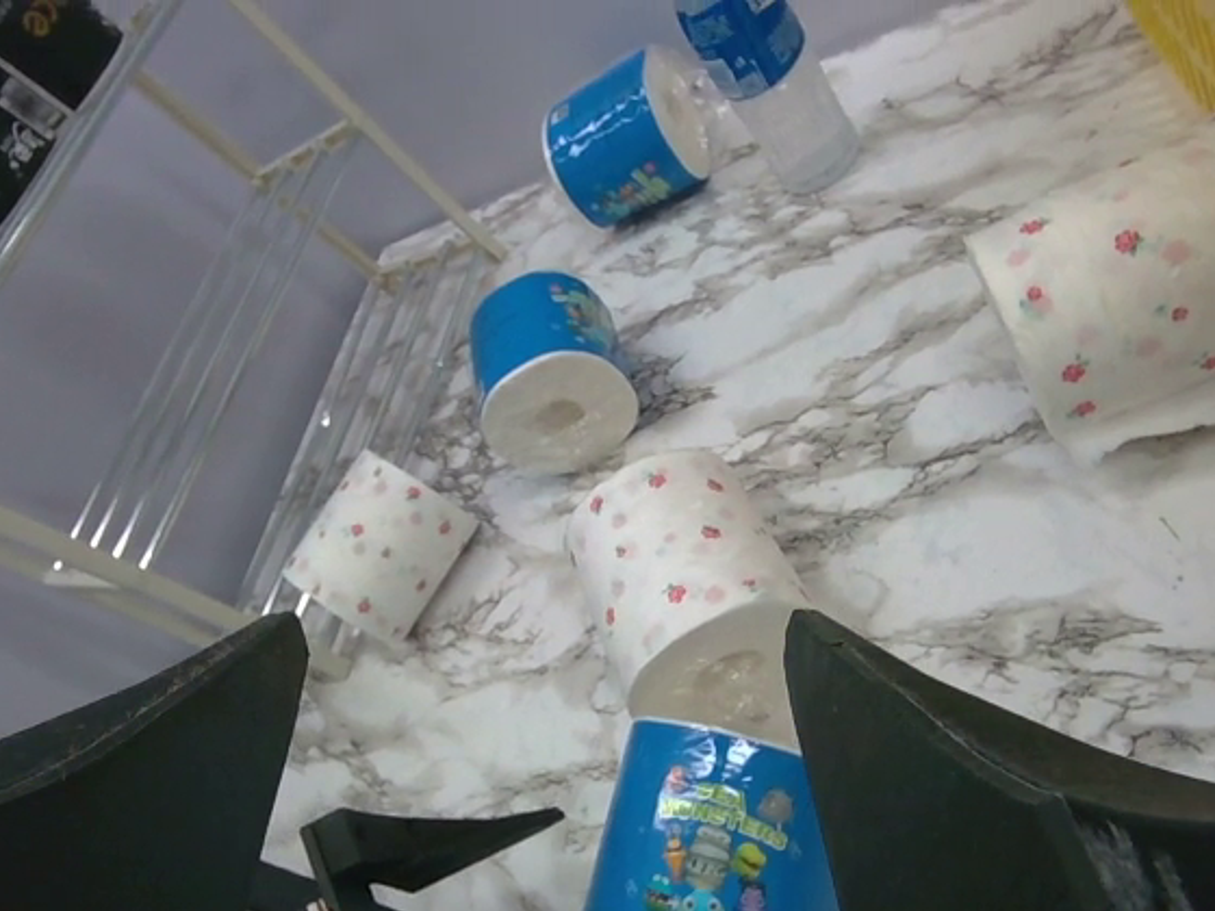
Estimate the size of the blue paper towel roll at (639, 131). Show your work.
True span ≈ 12.9 cm
Edges: (549, 171), (696, 107)
Span in the image = √((696 − 549)² + (171 − 107)²) = 160 px
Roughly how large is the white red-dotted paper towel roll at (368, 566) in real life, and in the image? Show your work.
True span ≈ 11.3 cm
Edges: (337, 614), (423, 484)
Span in the image = √((423 − 337)² + (614 − 484)²) = 156 px
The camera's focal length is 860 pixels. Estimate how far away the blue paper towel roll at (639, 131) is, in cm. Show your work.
Distance from the camera = focal length × true span ÷ span in the image = 860 × 12.9 ÷ 160 = 69.3 cm
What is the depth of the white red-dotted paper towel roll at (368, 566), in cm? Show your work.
Distance from the camera = focal length × true span ÷ span in the image = 860 × 11.3 ÷ 156 = 62.3 cm
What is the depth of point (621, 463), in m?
0.627
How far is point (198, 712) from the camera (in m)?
0.109
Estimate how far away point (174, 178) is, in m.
0.910
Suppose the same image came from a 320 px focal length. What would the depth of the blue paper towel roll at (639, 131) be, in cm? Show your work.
Distance from the camera = focal length × true span ÷ span in the image = 320 × 12.9 ÷ 160 = 25.8 cm
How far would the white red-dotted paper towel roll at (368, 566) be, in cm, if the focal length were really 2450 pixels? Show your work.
Distance from the camera = focal length × true span ÷ span in the image = 2450 × 11.3 ÷ 156 = 177.5 cm
